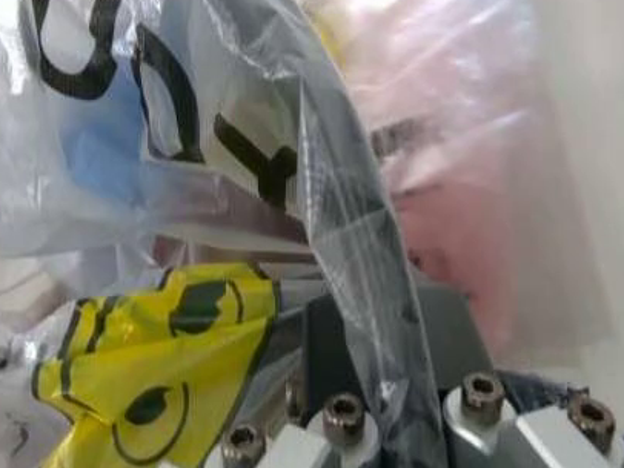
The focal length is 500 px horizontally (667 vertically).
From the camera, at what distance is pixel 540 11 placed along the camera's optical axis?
1.013ft

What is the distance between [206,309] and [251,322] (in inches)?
0.47

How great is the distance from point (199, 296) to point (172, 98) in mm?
38

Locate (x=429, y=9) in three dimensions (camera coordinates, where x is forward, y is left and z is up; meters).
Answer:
(0.255, -0.059, 0.084)

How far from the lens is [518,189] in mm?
248

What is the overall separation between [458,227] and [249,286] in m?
0.177

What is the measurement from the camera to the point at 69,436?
12.7 centimetres

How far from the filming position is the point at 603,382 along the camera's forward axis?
14.99 inches

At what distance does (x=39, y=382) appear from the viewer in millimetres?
130

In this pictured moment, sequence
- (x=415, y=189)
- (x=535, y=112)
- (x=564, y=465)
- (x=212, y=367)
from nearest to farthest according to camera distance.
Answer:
(x=564, y=465) → (x=212, y=367) → (x=535, y=112) → (x=415, y=189)

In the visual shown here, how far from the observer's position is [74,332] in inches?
5.10

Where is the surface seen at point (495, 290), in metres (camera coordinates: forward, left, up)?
(0.269, -0.100, -0.023)

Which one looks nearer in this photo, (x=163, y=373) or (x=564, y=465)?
(x=564, y=465)

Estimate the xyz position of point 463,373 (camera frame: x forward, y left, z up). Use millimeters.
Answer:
(97, -30, -21)

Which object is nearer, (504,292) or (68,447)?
(68,447)

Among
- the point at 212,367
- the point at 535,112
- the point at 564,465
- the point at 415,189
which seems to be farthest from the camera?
the point at 415,189

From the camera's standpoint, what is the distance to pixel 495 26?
237 millimetres

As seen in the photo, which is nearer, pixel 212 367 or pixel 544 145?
pixel 212 367

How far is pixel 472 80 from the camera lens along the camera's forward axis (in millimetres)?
250

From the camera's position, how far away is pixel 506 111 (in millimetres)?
243

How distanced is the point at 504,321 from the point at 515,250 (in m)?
0.032

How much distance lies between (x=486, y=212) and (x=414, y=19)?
8.4 centimetres
